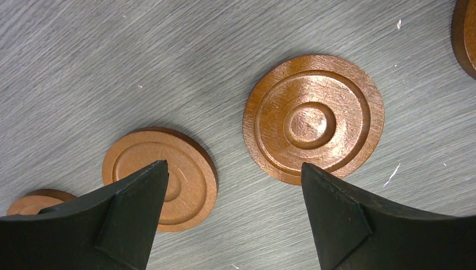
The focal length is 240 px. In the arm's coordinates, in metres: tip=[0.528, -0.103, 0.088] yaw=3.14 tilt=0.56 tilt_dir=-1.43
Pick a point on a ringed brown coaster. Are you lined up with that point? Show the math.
Ringed brown coaster: at (312, 117)
Where the gripper would land: (240, 136)
Error right in the image ≈ 0.058 m
Error up in the image ≈ 0.016 m
Image right, in the arm's axes = (cos(yaw), sin(yaw)) = (cos(3.14), sin(3.14)) = (-1.000, 0.002)
Image up, in the arm's axes = (-sin(yaw), cos(yaw)) = (-0.002, -1.000)
Move = error right * image right + error up * image up = 0.058 * (-1.000, 0.002) + 0.016 * (-0.002, -1.000) = (-0.058, -0.016) m
New position = tip + move = (0.528, -0.103) + (-0.058, -0.016) = (0.470, -0.119) m
Length of the move = sqrt((-0.058)^2 + (-0.016)^2) = 0.060 m
Lined up (within 0.02 m)? 0.060 >= 0.02, so no
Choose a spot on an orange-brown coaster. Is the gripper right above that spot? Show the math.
Orange-brown coaster: at (42, 199)
Where the gripper would land: (240, 136)
Error right in the image ≈ -0.205 m
Error up in the image ≈ -0.074 m
Image right, in the arm's axes = (cos(yaw), sin(yaw)) = (cos(3.14), sin(3.14)) = (-1.000, 0.002)
Image up, in the arm's axes = (-sin(yaw), cos(yaw)) = (-0.002, -1.000)
Move = error right * image right + error up * image up = -0.205 * (-1.000, 0.002) + (-0.074) * (-0.002, -1.000) = (0.205, 0.074) m
New position = tip + move = (0.528, -0.103) + (0.205, 0.074) = (0.733, -0.029) m
Length of the move = sqrt(0.205^2 + 0.074^2) = 0.218 m
Lined up (within 0.02 m)? 0.218 >= 0.02, so no
